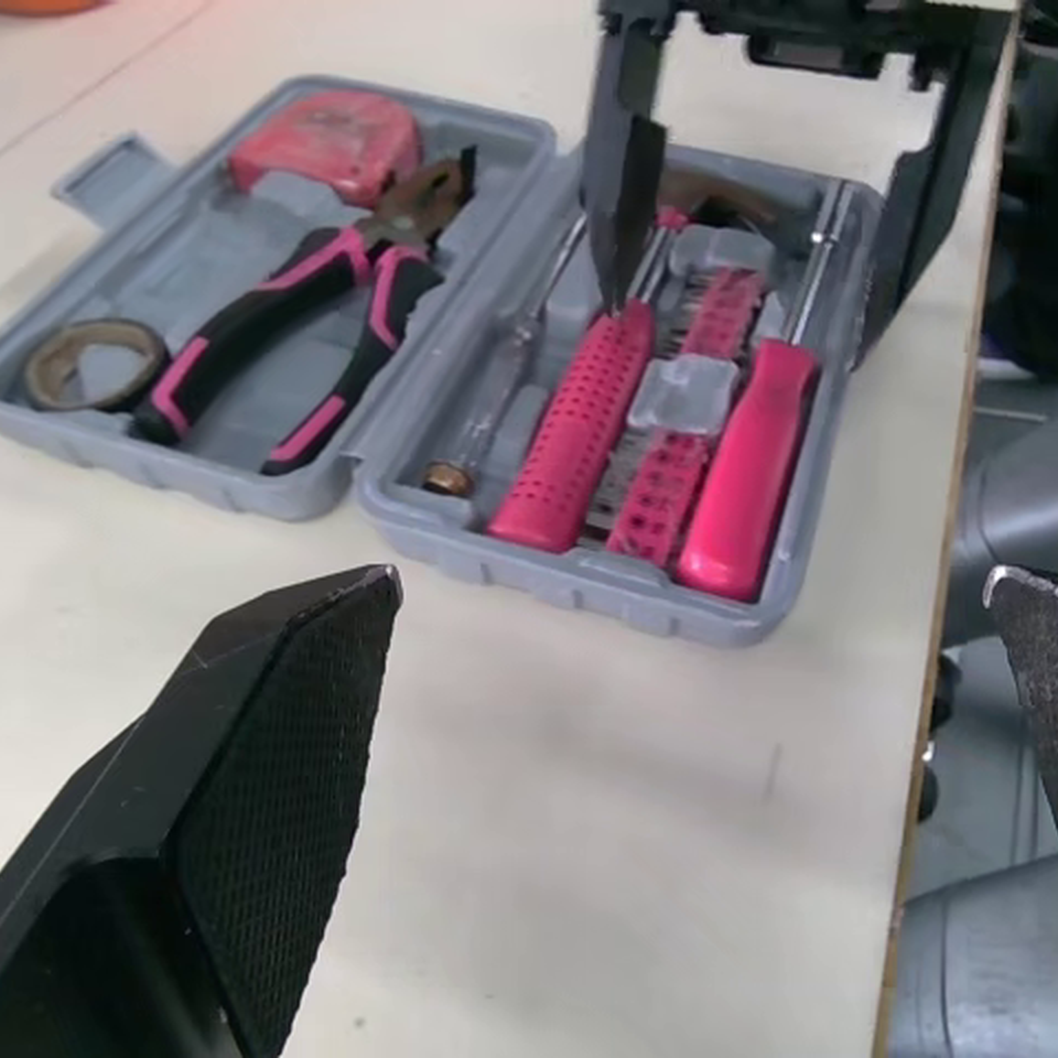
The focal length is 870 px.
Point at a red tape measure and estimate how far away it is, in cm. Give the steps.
Pixel: (327, 144)
Endpoints: (251, 134), (421, 157)
Size in pixels = √((421 - 251)² + (157 - 134)²) = 172 px
Real size ≈ 6.3 cm
Distance = focal length × real size / size in pixels = 870 × 6.3 / 172 = 31.9 cm
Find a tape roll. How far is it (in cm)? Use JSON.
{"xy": [89, 362], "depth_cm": 26.0}
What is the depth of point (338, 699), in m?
0.082
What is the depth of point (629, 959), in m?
0.175
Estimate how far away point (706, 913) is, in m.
0.181
